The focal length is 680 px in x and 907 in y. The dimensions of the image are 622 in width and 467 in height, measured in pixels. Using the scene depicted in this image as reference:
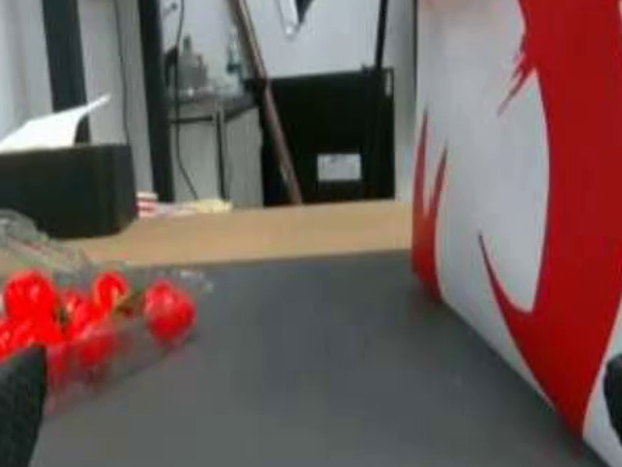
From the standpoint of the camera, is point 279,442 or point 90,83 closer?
point 279,442

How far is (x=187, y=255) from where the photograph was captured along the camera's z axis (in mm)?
652

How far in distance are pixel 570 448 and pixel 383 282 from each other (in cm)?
24.7

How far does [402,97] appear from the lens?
9.218ft

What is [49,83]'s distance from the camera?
3.480 feet

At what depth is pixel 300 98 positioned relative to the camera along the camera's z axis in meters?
2.812

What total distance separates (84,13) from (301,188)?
1800mm

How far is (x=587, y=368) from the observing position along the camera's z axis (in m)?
0.274

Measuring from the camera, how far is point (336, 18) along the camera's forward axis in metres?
2.782

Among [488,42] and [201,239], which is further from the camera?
[201,239]

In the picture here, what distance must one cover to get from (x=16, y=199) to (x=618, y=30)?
675 mm

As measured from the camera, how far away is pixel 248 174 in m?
2.644

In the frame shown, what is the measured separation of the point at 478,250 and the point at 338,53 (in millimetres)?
2491

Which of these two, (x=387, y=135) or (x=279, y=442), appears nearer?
(x=279, y=442)

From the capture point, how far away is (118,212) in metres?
0.793

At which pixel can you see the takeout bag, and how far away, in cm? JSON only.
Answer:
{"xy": [600, 111], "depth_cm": 25.6}

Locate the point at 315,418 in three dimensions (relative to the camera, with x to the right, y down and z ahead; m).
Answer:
(0.003, 0.068, 0.328)

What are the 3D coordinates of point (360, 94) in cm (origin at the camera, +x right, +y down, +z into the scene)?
(19.6, -40.6, 279.2)
